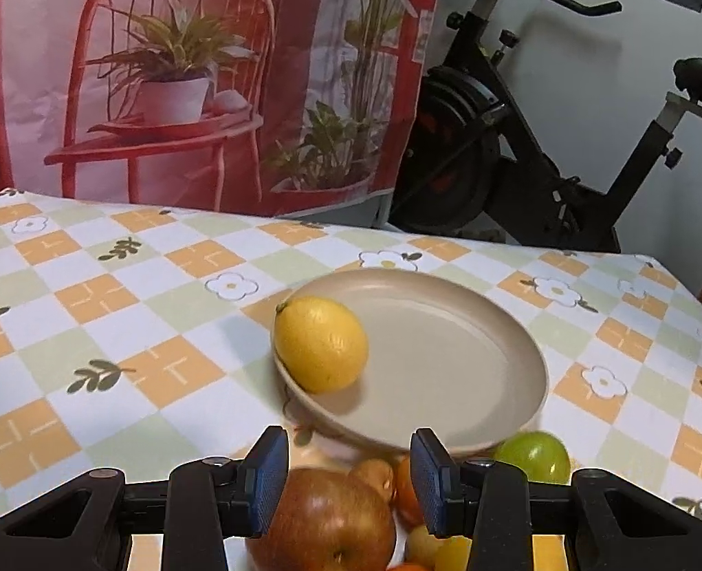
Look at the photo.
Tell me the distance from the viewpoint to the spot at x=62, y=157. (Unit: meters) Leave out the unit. 0.738
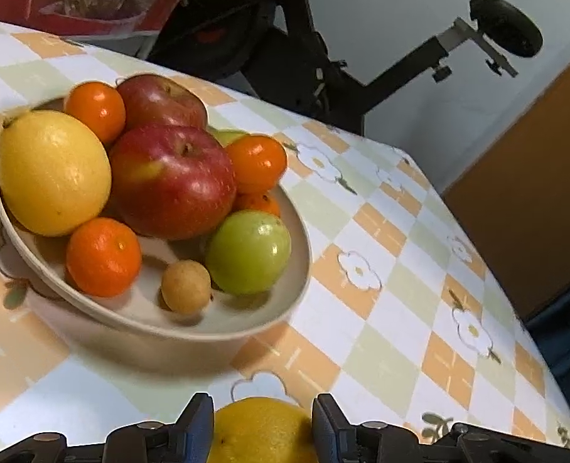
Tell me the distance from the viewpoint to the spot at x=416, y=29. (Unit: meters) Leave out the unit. 1.315
